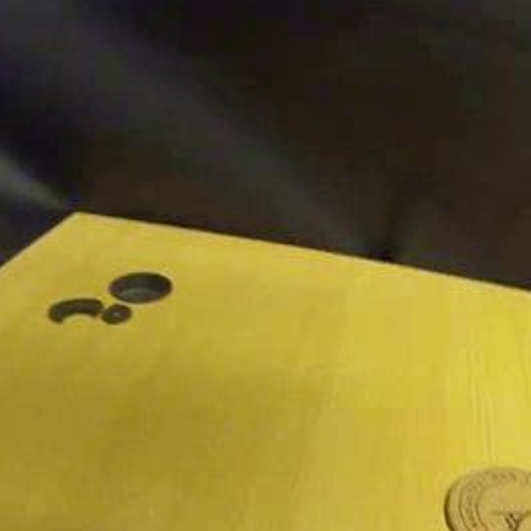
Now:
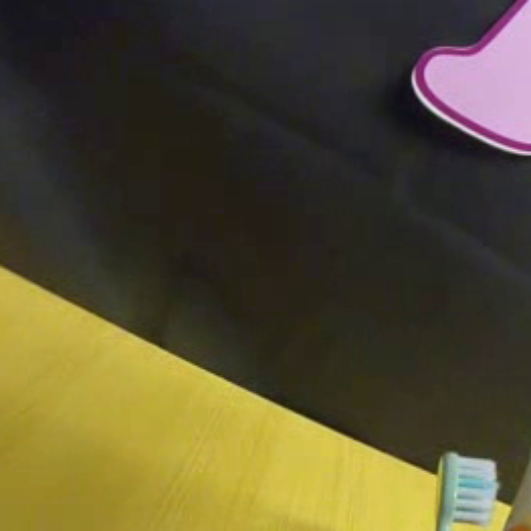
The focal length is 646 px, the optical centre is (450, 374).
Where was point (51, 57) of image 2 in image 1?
[218, 27]
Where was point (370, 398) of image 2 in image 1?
out of view
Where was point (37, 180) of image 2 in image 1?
[237, 141]
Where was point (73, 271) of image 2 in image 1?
[296, 215]
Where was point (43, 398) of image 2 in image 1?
[327, 332]
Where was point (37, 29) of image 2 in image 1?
[192, 5]
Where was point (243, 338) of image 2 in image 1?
[479, 238]
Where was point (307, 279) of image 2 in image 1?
out of view
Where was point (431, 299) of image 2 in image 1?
out of view
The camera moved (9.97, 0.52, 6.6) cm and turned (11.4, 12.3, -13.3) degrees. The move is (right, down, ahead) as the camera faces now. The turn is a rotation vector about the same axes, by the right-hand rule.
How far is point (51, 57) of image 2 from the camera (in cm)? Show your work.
Same point in image 1: (218, 27)
Lens distortion: too large to triangulate
Depth ≈ 37.5 cm
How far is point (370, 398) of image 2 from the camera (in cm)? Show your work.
Same point in image 1: out of view, so can't triangulate
Depth ≈ 59.4 cm
